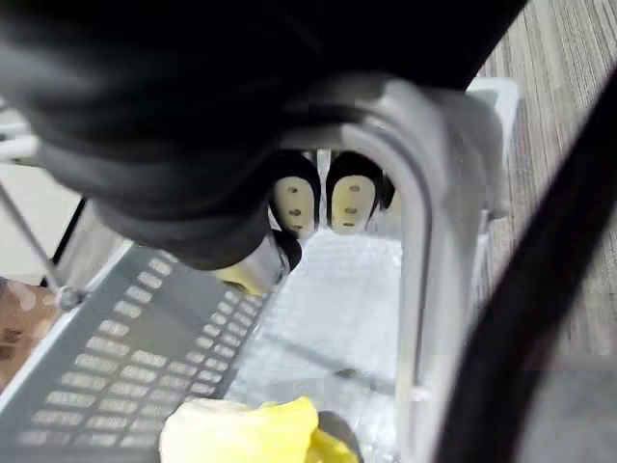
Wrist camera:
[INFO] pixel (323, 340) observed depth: 32.4 cm
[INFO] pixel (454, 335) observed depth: 8.3 cm
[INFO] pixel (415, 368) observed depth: 9.4 cm
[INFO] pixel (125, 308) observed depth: 23.3 cm
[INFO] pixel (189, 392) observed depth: 29.3 cm
